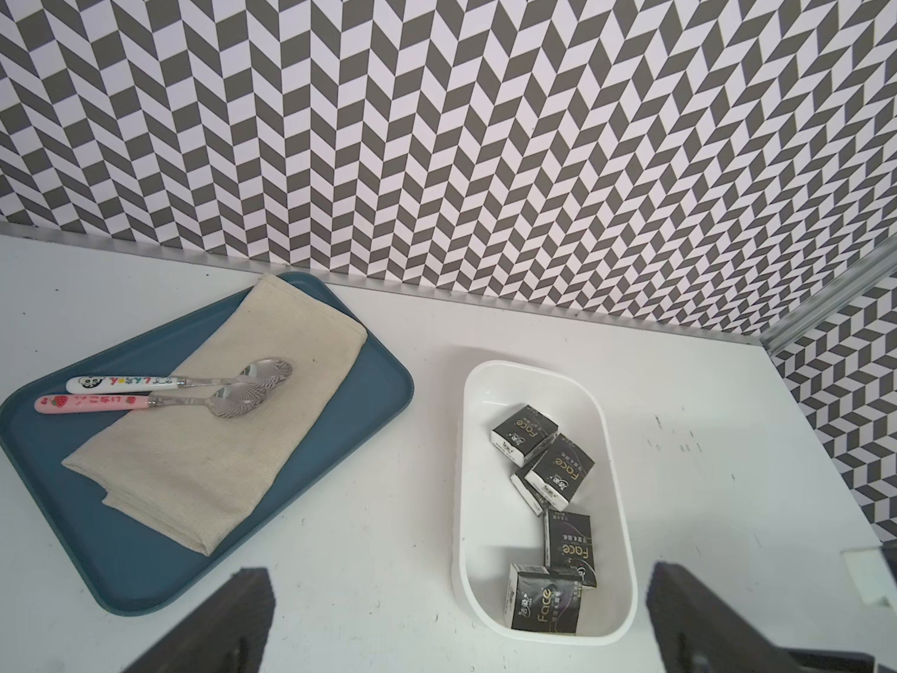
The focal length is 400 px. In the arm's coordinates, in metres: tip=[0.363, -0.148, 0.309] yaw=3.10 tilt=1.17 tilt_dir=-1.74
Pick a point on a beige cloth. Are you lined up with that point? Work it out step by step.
Beige cloth: at (219, 461)
Where the gripper would land if lowered vertically: (319, 646)
Error right in the image ≈ -0.110 m
Error up in the image ≈ 0.127 m
Image right, in the arm's axes = (cos(yaw), sin(yaw)) = (cos(3.10), sin(3.10)) = (-0.999, 0.042)
Image up, in the arm's axes = (-sin(yaw), cos(yaw)) = (-0.042, -0.999)
Move = error right × image right + error up × image up = -0.110 × (-0.999, 0.042) + 0.127 × (-0.042, -0.999) = (0.105, -0.131) m
Goal = tip + move = (0.363, -0.148) + (0.105, -0.131) = (0.468, -0.279) m
Length of the move = √(0.105² + (-0.131)²) = 0.168 m
Lined up (within 0.02 m)? 0.168 ≥ 0.02, so no
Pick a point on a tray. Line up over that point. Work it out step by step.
Tray: at (360, 401)
Where the gripper would land if lowered vertically: (319, 646)
Error right in the image ≈ 0.012 m
Error up in the image ≈ 0.209 m
Image right, in the arm's axes = (cos(yaw), sin(yaw)) = (cos(3.10), sin(3.10)) = (-0.999, 0.042)
Image up, in the arm's axes = (-sin(yaw), cos(yaw)) = (-0.042, -0.999)
Move = error right × image right + error up × image up = 0.012 × (-0.999, 0.042) + 0.209 × (-0.042, -0.999) = (-0.021, -0.208) m
Goal = tip + move = (0.363, -0.148) + (-0.021, -0.208) = (0.342, -0.356) m
Length of the move = √((-0.021)² + (-0.208)²) = 0.209 m
Lined up before the move (within 0.02 m)? 0.209 ≥ 0.02, so no
